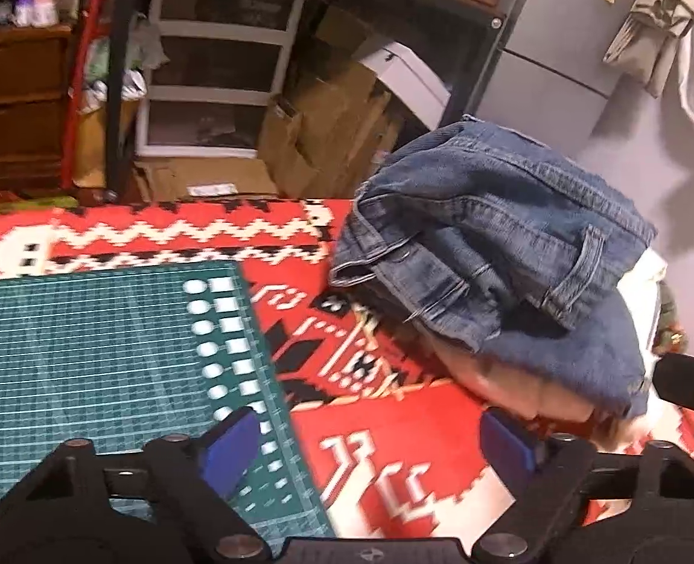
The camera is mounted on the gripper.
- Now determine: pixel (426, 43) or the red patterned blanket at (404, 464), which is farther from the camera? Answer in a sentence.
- Pixel (426, 43) is the farther one.
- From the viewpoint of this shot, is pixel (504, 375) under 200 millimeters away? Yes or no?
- No
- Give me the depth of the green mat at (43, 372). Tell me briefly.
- Approximately 216 millimeters.
